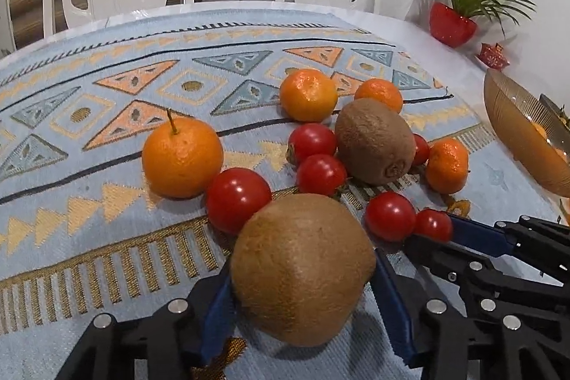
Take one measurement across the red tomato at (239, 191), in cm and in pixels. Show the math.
True size ≈ 3.3 cm
Edges: (210, 221), (257, 174)
Size in the image = √((257 - 210)² + (221 - 174)²) = 66 px
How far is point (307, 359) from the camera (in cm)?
10.7
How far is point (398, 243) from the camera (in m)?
0.159
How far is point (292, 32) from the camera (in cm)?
31.1
